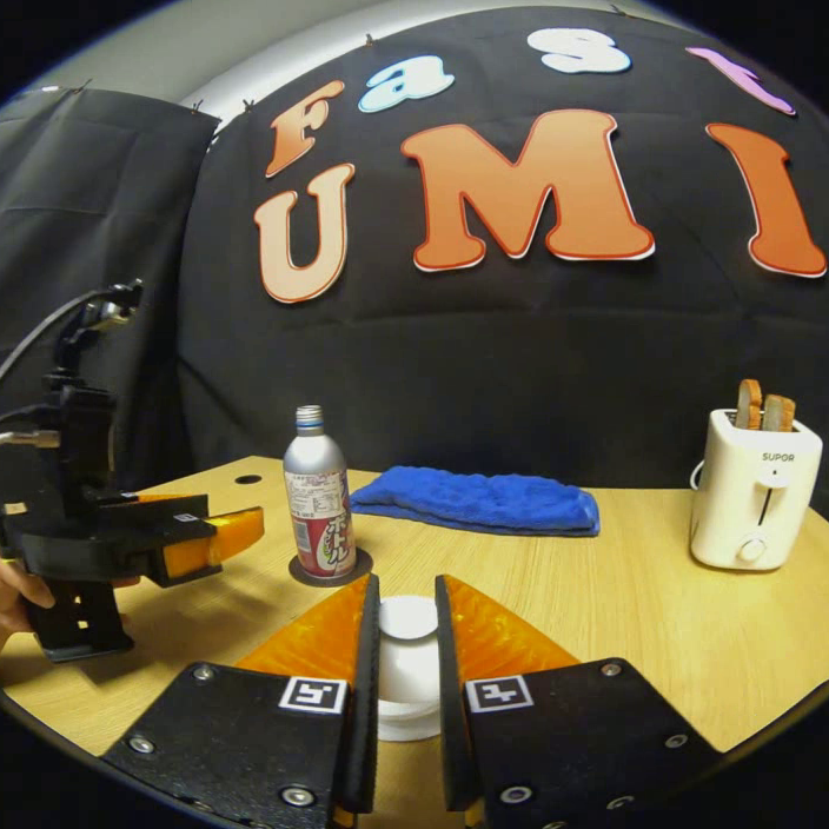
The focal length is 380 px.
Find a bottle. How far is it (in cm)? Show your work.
Location: (319, 492)
Endpoints: (288, 497), (348, 492)
Size in the image = sqrt((348 - 288)**2 + (497 - 492)**2) = 60 px
Actual size ~ 5.9 cm
Depth = focal length * actual size / size in the image = 380 * 5.9 / 60 = 37.4 cm
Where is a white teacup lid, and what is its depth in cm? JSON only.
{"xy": [409, 689], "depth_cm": 8.4}
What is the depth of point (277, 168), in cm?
76.4
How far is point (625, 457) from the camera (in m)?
0.527
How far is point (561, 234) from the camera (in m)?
0.466
